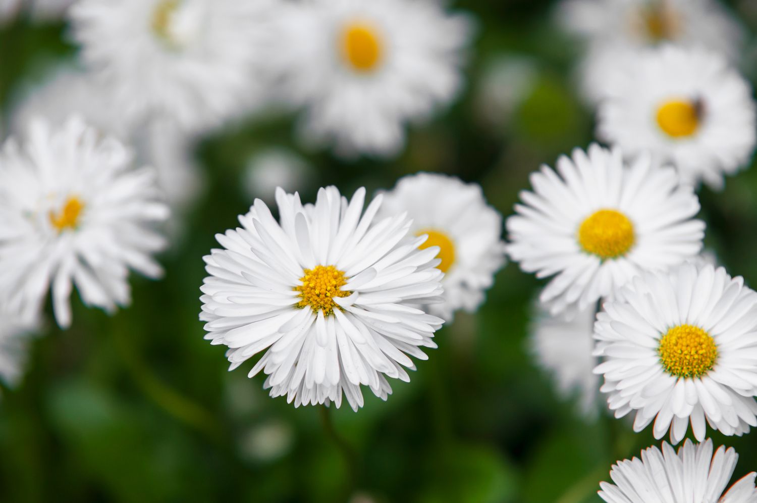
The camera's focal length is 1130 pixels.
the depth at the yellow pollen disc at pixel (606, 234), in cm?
18.3
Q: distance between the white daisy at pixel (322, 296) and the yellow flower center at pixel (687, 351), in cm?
5.3
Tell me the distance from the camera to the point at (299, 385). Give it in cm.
16.1
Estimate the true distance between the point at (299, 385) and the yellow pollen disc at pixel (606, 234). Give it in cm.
5.7
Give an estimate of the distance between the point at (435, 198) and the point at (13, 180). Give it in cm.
7.8
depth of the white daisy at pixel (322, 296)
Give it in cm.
16.4
